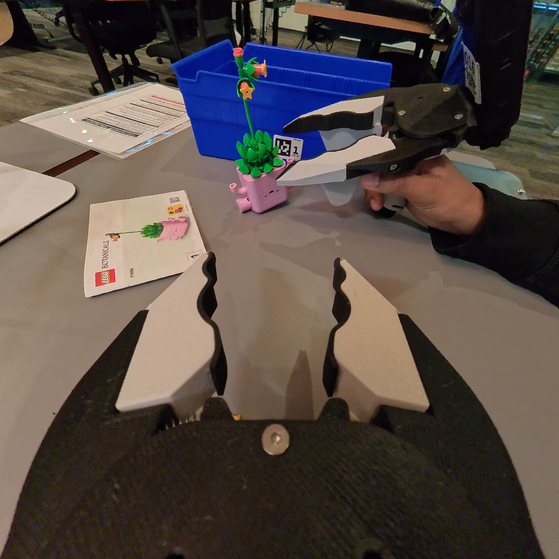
The instruction booklet seen at (142, 242) appears at a camera distance of 0.232 metres.
The distance from the camera to the surface at (163, 379) is 0.066 metres.
The lego plant seen at (261, 184) appears at a camera distance of 0.250 metres.
The range from the camera to the blue bin seen at (287, 100) is 0.273 metres.
The depth of the laminated sheet seen at (121, 118) is 0.411 metres.
Along the camera's viewing axis, the surface at (248, 470) is 0.046 metres out.
The distance separating the surface at (541, 19) and the surface at (248, 470) is roughly 7.105 metres.
The instruction booklet seen at (142, 242) lies at a distance from the lego plant seen at (261, 184) of about 0.134 metres.
